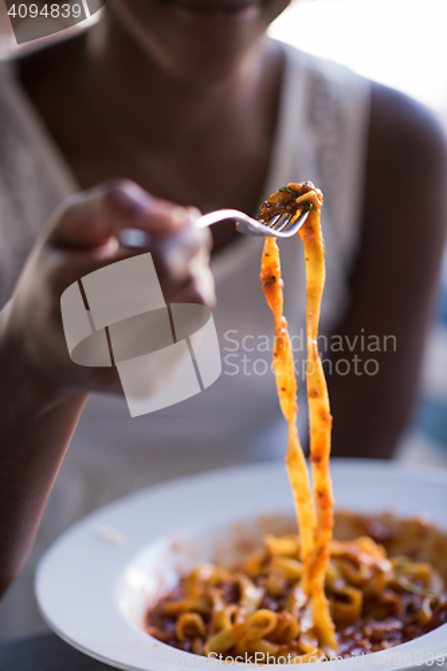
the metal fork depth estimate: 0.67 m
the spot at x=69, y=348 ↔ the metal fork at x=253, y=224 distance: 0.17 m
the spot at x=87, y=357 depth estimate: 0.66 m
